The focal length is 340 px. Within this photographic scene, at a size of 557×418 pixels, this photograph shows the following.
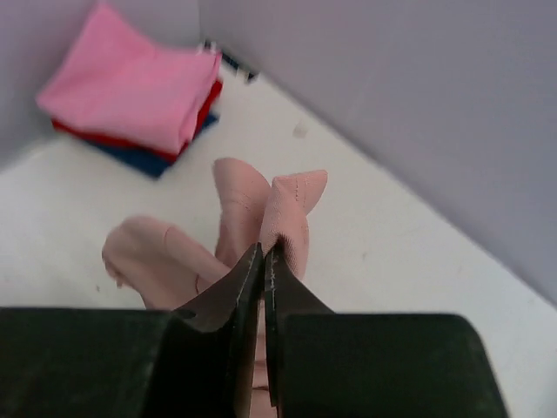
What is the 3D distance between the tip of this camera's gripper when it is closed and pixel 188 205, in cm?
41.7

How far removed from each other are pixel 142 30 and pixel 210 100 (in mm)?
198

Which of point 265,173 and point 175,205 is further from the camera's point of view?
point 265,173

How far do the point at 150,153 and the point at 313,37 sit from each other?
1.113ft

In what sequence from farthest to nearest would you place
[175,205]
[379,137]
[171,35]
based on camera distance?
[171,35] → [379,137] → [175,205]

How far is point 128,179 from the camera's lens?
0.54 metres

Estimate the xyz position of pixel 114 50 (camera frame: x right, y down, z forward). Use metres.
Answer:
(-0.258, -0.257, 0.529)

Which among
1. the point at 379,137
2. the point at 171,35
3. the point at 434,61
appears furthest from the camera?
the point at 171,35

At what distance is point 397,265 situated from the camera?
55.8cm

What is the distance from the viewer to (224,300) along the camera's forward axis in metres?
0.09

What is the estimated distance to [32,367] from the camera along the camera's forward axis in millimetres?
31

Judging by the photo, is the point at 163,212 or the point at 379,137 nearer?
the point at 163,212

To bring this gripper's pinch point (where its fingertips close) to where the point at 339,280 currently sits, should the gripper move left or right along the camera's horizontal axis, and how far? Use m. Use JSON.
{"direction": "right", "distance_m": 0.101}

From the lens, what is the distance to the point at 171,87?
519mm

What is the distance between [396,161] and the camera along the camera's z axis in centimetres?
63.9

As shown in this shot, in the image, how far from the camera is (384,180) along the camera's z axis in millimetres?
626

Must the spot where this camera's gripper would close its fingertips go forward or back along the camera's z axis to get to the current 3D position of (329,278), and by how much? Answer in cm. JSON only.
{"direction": "forward", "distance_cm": 38.0}

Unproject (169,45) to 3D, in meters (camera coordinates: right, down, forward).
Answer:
(-0.227, -0.349, 0.700)

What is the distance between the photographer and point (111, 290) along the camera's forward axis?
18.51 inches

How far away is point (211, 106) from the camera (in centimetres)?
63.1

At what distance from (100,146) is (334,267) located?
425 mm

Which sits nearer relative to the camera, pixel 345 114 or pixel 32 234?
pixel 32 234

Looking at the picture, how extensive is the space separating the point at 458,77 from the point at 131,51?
496 mm

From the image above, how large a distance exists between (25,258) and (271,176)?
0.38 metres

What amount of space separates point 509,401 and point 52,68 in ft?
2.84

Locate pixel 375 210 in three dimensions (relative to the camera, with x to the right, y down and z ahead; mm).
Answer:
(169, -7, 596)

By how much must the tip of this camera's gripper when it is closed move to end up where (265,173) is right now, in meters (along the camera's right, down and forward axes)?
(-0.017, -0.087, 0.441)
